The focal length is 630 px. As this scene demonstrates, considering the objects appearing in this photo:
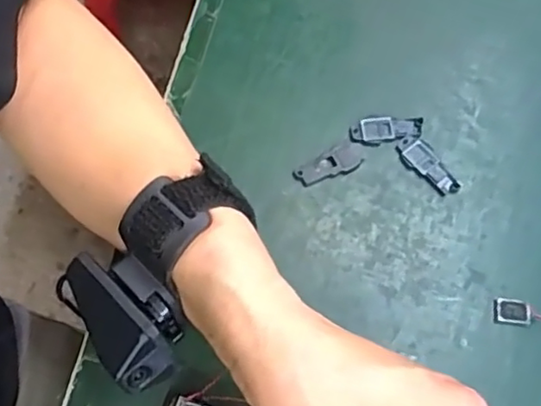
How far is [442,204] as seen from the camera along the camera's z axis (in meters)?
0.350

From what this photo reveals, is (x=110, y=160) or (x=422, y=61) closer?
(x=110, y=160)

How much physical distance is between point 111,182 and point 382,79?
0.590ft

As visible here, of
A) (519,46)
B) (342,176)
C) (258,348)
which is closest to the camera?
(258,348)

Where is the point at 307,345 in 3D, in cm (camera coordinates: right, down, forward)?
(1.3, 5.2, 22.4)

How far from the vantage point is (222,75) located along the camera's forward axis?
0.372 metres

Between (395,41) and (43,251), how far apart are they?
85.0cm

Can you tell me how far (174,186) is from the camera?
265 millimetres

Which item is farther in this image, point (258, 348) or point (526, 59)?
point (526, 59)

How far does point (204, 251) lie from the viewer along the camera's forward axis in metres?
0.247

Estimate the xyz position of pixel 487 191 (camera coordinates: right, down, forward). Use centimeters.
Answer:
(11.7, -0.5, 35.4)

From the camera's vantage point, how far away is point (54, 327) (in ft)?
1.595

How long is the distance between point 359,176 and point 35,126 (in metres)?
0.171

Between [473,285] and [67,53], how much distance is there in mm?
238

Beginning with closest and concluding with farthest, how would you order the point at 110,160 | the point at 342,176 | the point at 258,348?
the point at 258,348, the point at 110,160, the point at 342,176

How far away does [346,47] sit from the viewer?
0.388 m

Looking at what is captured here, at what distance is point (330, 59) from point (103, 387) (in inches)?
8.93

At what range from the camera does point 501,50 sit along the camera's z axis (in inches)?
15.26

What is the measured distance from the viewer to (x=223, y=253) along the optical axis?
24.6 cm

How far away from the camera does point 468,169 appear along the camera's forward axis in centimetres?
35.8

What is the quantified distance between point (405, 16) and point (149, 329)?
25.3 cm

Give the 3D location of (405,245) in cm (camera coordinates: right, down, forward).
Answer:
(7.1, 2.4, 33.9)

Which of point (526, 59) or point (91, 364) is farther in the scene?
point (526, 59)
